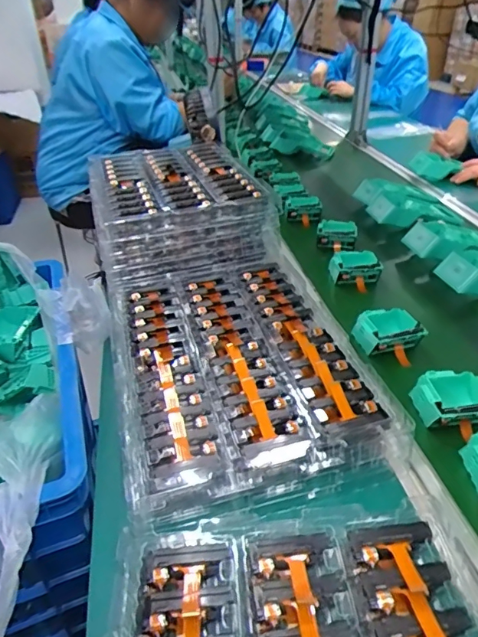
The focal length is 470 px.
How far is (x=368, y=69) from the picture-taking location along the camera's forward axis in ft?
4.55

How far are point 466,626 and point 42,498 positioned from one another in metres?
0.35

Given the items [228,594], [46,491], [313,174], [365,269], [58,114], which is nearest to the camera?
[228,594]

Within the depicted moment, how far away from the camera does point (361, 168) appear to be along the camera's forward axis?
1563 mm

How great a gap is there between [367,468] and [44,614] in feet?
1.30

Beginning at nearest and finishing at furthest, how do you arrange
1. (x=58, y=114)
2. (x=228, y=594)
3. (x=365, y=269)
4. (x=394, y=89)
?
(x=228, y=594)
(x=365, y=269)
(x=58, y=114)
(x=394, y=89)

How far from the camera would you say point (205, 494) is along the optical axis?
41.7 centimetres

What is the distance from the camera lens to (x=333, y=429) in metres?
0.45

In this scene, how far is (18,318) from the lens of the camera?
0.68 meters

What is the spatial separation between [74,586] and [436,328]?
58.6cm

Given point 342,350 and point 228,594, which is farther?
point 342,350

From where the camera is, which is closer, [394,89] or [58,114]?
[58,114]

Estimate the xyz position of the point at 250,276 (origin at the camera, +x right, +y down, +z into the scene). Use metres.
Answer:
(0.018, -0.063, 0.693)

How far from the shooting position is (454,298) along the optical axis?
771 mm

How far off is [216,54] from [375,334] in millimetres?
971

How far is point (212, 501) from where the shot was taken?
1.363ft

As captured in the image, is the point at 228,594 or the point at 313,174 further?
the point at 313,174

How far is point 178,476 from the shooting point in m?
0.42

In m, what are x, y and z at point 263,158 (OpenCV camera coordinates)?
(0.068, -0.437, 1.279)

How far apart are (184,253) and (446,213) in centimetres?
63.4

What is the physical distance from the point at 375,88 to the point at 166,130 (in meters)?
1.02

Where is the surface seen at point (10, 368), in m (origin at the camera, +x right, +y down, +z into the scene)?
(-0.312, 0.068, 0.640)

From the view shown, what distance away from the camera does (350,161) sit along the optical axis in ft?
5.06
